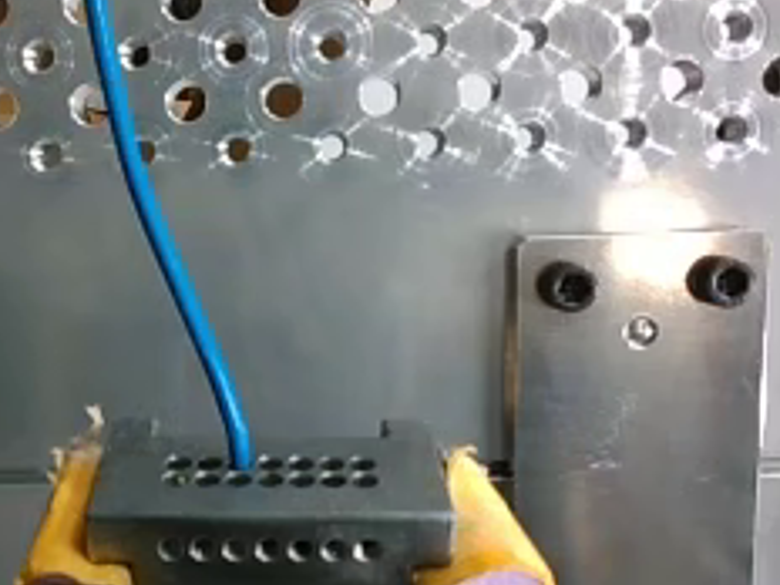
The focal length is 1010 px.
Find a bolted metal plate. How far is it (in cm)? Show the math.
Pixel: (637, 381)
Endpoints: (515, 453), (757, 465)
Size in the image = sqrt((757 - 515)^2 + (465 - 453)^2) = 242 px
Physical size ≈ 5.0 cm
Depth = focal length * physical size / size in the image = 1010 * 5.0 / 242 = 20.9 cm
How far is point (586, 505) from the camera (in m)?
0.216
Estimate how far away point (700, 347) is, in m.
0.209
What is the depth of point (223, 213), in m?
0.214
